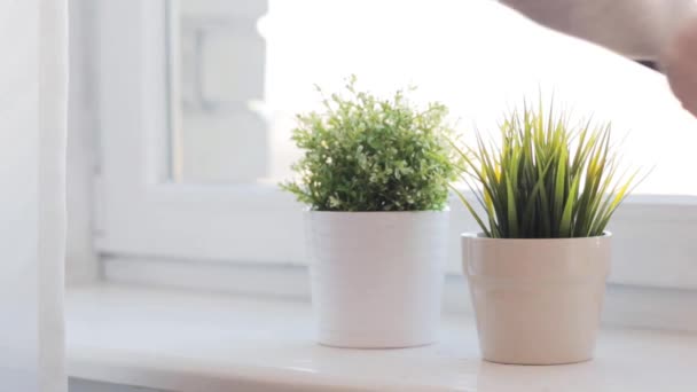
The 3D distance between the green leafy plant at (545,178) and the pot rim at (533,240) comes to 0.06 m.
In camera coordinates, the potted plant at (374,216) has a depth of 1.35 m.
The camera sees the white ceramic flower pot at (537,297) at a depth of 1.27 m.
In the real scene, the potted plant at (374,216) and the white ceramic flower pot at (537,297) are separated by 0.17 m, point to point.
